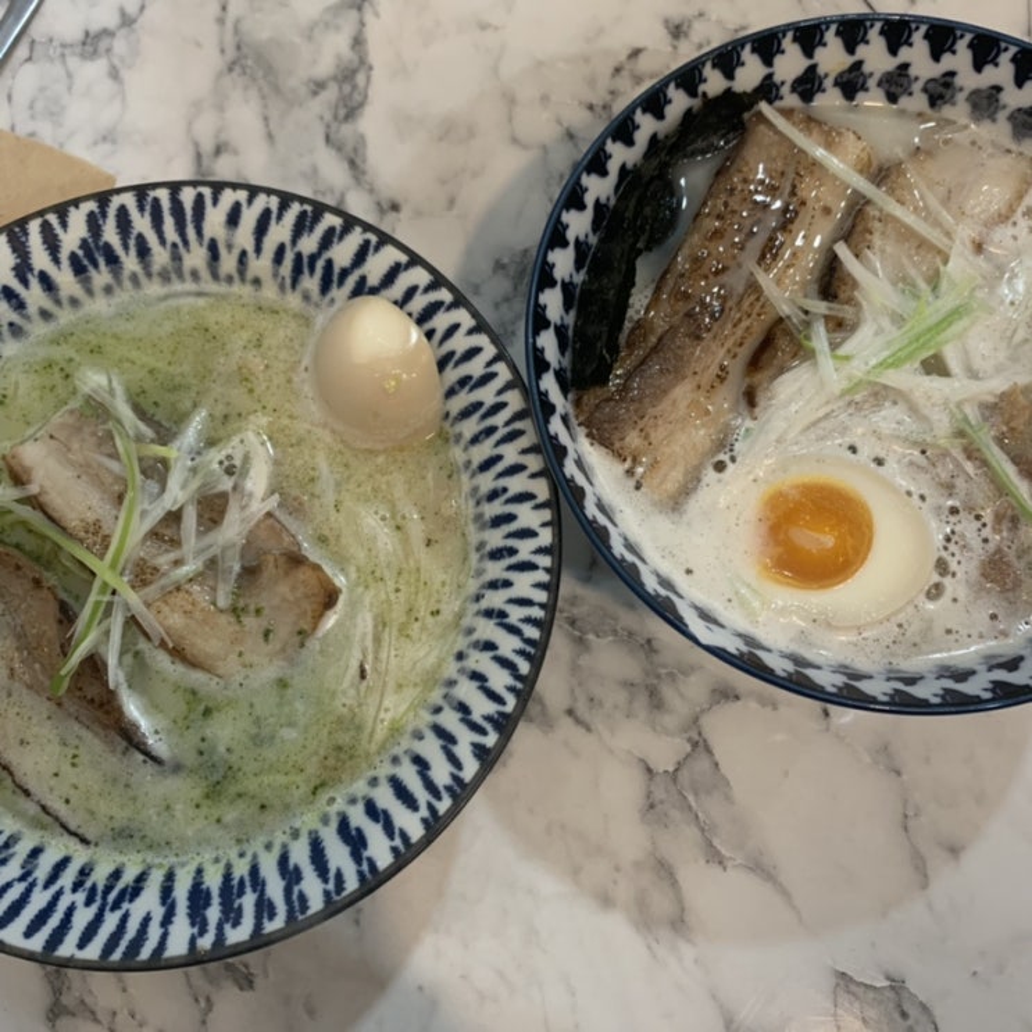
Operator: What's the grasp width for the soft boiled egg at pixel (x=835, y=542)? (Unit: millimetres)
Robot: Around 48 millimetres across.
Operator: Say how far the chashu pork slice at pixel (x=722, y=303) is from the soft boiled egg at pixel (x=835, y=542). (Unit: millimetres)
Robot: The distance is about 78 millimetres.
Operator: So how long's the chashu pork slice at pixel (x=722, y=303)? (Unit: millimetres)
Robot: 119 millimetres end to end.
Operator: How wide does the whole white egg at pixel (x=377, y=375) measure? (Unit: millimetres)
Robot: It measures about 43 millimetres.
